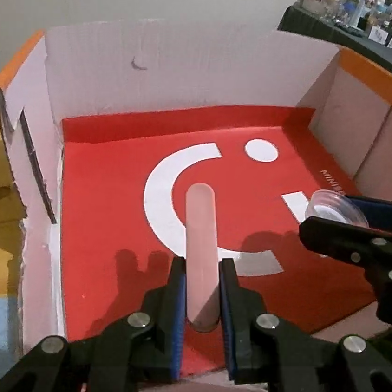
Tell me the width of the pink tube at 201,244 in the real world.

0.013 m

How far away from the viewer does the pink tube at 201,244 sit?

0.112 m

